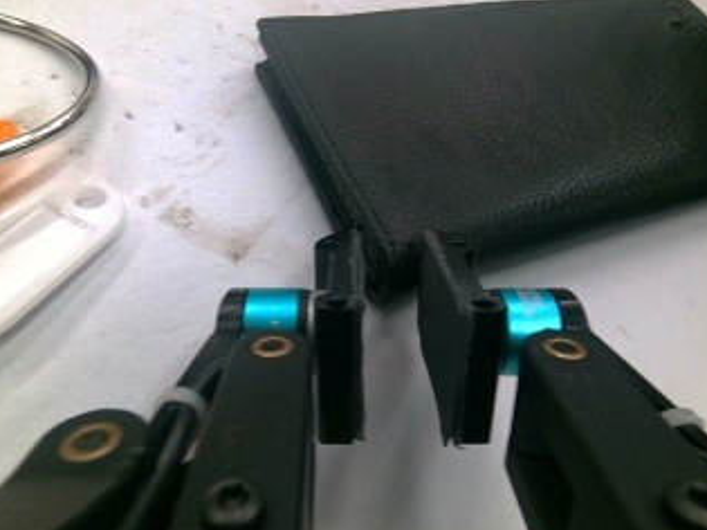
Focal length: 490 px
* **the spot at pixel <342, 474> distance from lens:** 99 mm.
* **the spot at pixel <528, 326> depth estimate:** 76 mm.
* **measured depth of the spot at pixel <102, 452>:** 54 mm.
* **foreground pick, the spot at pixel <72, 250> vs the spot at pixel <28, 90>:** The spot at pixel <72, 250>.
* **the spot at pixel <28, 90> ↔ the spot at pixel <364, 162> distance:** 100 mm.
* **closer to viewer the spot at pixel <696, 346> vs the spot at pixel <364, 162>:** The spot at pixel <364, 162>.
